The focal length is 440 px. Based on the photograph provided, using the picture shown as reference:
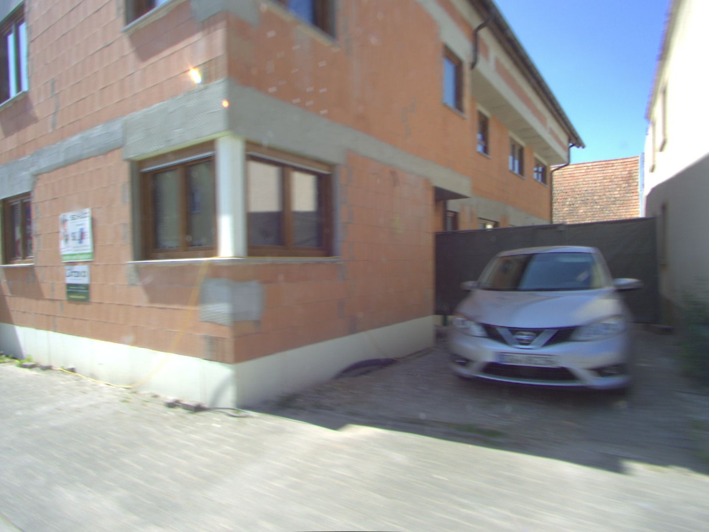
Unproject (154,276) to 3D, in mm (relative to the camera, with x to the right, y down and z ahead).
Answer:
(-2386, 120, 5142)

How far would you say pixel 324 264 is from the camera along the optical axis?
5602 mm

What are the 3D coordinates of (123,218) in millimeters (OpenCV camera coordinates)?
(-2931, -577, 5469)

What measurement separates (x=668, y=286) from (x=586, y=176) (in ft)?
101

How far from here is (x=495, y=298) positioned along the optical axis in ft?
16.1

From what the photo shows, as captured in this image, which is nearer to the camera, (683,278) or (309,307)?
(309,307)

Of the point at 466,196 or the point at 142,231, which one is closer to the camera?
the point at 142,231

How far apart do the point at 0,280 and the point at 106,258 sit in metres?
4.14

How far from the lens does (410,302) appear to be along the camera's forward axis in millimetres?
7537

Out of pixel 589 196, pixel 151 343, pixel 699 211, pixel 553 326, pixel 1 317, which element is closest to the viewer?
pixel 553 326

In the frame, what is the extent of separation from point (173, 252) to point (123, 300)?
1.04 m

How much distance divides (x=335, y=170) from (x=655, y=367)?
4750 millimetres

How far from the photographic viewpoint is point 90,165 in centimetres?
597

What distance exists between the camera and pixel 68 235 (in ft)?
20.9

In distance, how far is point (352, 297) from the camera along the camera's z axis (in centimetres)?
610

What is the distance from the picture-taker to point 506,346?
13.8 feet

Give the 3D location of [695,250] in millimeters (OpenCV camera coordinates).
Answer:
(4723, -200, 6134)

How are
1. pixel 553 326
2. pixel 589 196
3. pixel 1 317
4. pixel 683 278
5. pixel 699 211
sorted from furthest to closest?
pixel 589 196, pixel 1 317, pixel 683 278, pixel 699 211, pixel 553 326

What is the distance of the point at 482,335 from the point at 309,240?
25.4 ft

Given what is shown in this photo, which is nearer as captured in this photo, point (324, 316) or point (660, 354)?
point (324, 316)

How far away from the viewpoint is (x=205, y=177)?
16.2 ft

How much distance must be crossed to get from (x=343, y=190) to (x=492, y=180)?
359 inches

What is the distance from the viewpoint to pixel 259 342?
4630mm
